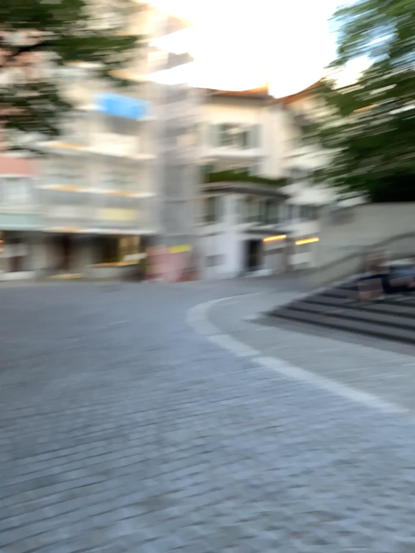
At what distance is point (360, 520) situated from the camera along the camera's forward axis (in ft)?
8.57

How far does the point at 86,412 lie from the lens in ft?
13.8

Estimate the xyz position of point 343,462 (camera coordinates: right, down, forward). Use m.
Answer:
(1.00, 1.40, 3.38)

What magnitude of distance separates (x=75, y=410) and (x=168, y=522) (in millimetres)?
2018

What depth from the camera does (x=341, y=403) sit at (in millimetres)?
4770

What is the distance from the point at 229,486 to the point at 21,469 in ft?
4.55

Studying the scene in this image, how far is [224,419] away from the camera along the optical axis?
4.15 metres

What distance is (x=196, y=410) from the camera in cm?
435

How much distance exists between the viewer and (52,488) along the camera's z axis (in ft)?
9.29

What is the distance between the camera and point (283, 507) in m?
2.70

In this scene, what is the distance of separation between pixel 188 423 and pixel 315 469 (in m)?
1.21

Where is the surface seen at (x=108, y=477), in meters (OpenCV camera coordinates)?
(-0.64, 1.34, 2.99)

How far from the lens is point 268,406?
4.55m

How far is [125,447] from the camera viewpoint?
11.4ft

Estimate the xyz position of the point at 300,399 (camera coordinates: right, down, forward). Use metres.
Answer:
(0.97, 1.34, 4.81)
